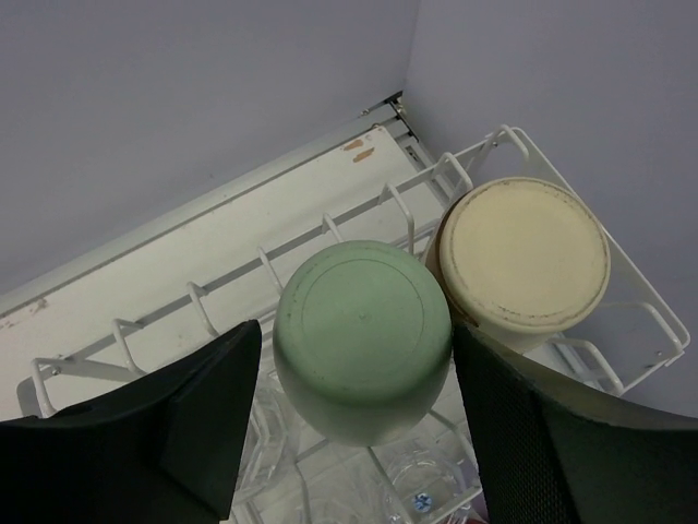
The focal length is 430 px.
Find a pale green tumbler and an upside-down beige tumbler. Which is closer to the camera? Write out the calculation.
Pale green tumbler: pixel (363, 328), depth ≈ 13.3 cm
Upside-down beige tumbler: pixel (524, 257), depth ≈ 16.5 cm
Comparison: 13.3 < 16.5
Closer to the camera: pale green tumbler
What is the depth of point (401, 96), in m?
0.569
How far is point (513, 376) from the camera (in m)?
0.092
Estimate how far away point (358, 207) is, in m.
0.494
